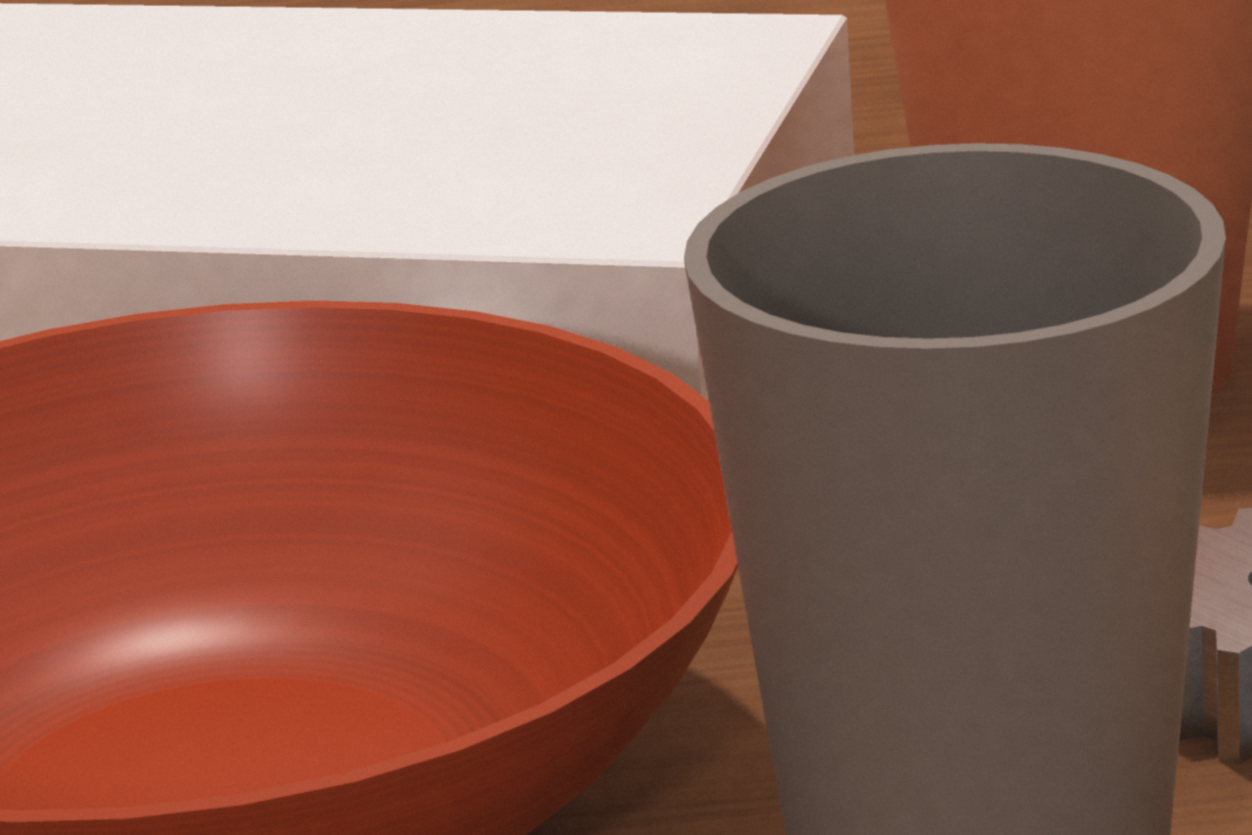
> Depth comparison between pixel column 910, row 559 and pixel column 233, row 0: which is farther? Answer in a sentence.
Pixel column 233, row 0 lies farther out.
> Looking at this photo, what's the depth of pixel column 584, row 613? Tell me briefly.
Maybe 62.7 centimetres.
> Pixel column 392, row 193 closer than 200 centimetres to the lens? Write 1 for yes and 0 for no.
1
